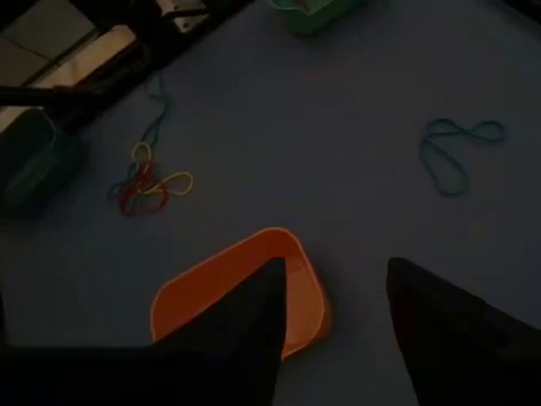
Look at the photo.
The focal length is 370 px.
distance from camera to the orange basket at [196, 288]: 361 mm
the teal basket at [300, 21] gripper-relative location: left: 19 mm; up: 114 mm; forward: 422 mm
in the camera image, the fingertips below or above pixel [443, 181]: below
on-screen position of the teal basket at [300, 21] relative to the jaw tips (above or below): above
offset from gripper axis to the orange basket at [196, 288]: left: 118 mm; down: 143 mm
